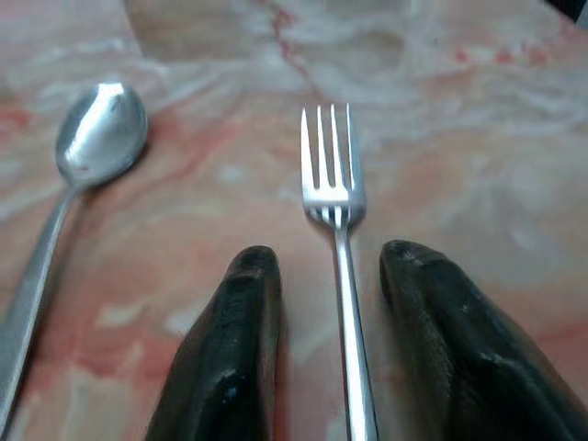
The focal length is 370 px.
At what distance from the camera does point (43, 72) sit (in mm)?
236

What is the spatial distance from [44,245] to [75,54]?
19.0cm

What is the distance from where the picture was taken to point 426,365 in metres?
0.076

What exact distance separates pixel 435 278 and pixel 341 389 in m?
0.034

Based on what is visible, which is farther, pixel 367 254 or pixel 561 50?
pixel 561 50

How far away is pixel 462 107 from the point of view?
0.545ft

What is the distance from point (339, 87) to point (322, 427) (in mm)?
155

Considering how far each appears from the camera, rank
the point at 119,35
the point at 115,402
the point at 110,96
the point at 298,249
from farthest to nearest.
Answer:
the point at 119,35
the point at 110,96
the point at 298,249
the point at 115,402

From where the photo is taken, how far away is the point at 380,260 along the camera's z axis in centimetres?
10.8

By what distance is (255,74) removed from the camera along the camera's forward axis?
0.207 meters

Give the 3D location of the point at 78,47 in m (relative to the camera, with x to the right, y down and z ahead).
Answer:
(-0.153, -0.121, 0.262)

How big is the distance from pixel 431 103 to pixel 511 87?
41 millimetres

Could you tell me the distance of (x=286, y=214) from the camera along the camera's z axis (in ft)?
0.423

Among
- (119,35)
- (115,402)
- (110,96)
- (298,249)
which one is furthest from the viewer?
(119,35)

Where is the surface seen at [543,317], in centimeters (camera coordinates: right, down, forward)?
(6.4, 2.5, 9.4)

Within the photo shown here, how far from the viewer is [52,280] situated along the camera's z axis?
0.117 metres

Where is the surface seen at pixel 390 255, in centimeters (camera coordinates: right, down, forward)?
(2.7, 1.1, 10.4)

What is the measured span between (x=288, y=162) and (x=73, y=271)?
3.35 inches

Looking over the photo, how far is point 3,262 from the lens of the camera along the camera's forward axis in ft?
0.406

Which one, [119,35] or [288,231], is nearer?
[288,231]

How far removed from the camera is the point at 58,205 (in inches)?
5.35

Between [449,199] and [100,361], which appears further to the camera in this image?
[449,199]

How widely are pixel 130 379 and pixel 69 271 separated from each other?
0.152 feet
